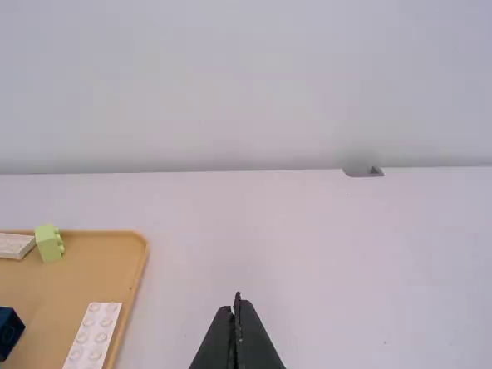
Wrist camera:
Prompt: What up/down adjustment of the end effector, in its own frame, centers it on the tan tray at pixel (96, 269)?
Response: You'd move 6 inches down.

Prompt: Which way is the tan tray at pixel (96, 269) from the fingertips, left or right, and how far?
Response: Around 6 inches to the left.

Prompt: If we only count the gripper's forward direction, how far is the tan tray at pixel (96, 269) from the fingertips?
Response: 9 inches from the fingertips.

